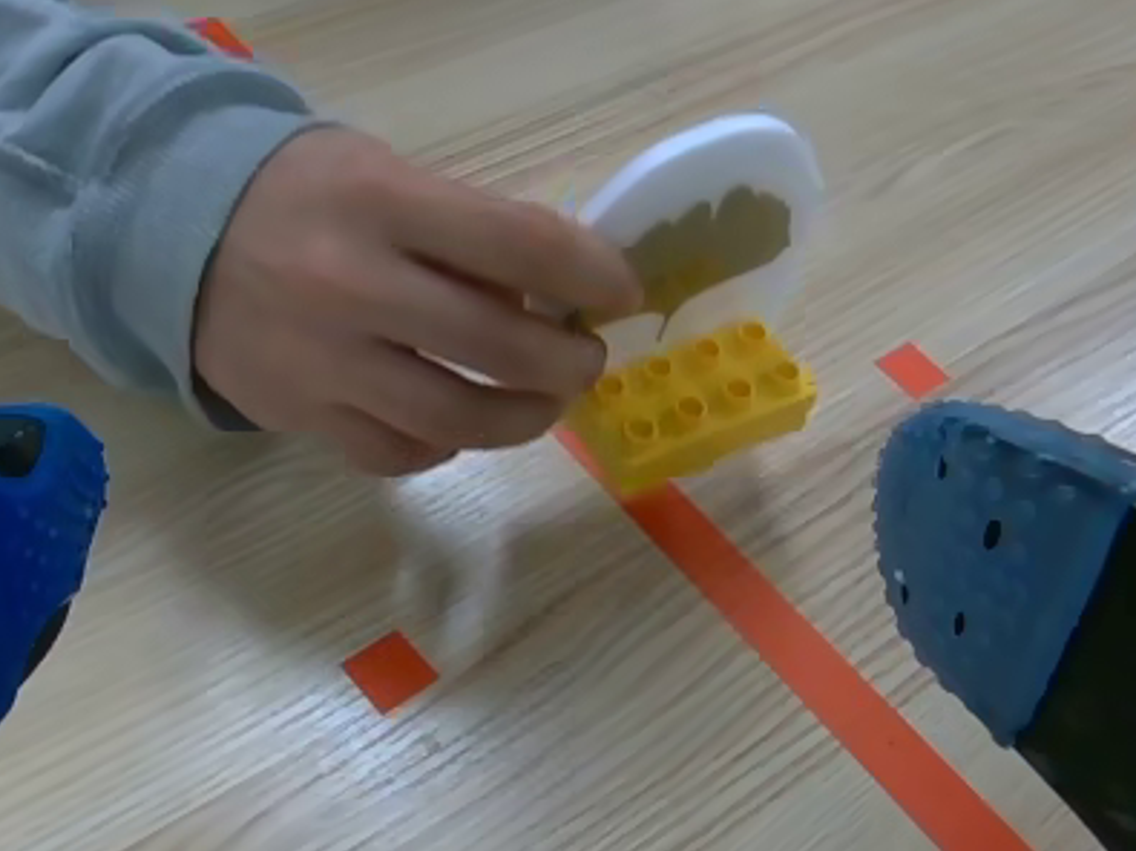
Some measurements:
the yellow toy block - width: 4 cm.
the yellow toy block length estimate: 7 cm.
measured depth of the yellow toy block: 33 cm.
